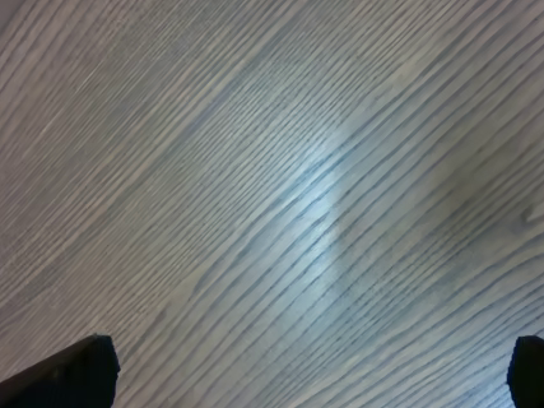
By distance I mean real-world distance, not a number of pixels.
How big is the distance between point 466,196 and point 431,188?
0.02m

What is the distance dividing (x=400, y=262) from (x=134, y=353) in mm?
225

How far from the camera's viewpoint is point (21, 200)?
1.179 ft

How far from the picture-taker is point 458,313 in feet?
0.89

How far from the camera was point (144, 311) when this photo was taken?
13.28 inches

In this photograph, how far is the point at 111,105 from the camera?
32.8cm

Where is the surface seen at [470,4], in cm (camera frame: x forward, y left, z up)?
(25.2, -12.6, 12.7)

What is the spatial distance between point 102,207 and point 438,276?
10.23 inches

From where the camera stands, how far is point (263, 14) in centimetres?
29.0

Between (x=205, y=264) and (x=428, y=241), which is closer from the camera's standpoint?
(x=428, y=241)

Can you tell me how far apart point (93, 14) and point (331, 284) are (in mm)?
270

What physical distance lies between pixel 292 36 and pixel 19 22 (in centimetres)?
22.2

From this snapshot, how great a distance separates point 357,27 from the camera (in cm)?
27.3

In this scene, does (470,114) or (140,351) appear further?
(140,351)

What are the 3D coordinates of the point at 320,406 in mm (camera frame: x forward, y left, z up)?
(304, -37, -151)

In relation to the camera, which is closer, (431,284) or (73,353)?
(73,353)

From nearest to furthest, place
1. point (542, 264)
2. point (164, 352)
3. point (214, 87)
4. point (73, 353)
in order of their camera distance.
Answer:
point (73, 353), point (542, 264), point (214, 87), point (164, 352)

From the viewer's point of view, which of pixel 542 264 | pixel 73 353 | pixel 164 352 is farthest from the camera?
pixel 164 352

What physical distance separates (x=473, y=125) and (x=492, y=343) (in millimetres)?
147

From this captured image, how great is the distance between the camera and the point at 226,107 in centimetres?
30.3

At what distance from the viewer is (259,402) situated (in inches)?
12.49

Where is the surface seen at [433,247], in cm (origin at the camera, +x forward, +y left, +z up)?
(27.2, -11.0, -3.0)

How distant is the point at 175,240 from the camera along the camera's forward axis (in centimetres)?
32.4
